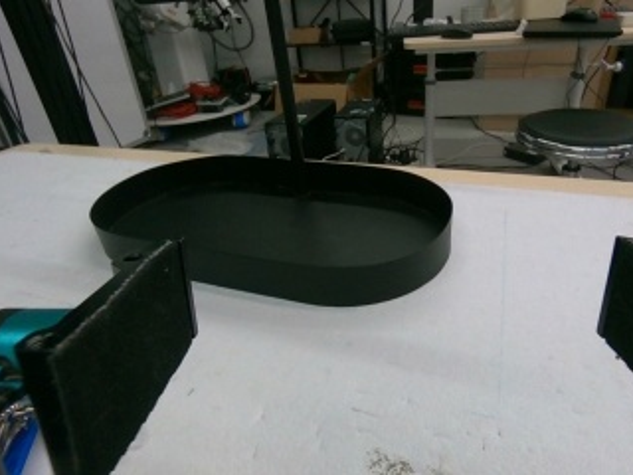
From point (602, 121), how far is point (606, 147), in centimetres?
17.2

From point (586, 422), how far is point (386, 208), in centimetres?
22.5

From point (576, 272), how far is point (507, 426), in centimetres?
13.8

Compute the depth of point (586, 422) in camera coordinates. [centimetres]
18.2

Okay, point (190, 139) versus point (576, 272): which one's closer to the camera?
point (576, 272)

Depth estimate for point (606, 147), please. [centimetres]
97.4

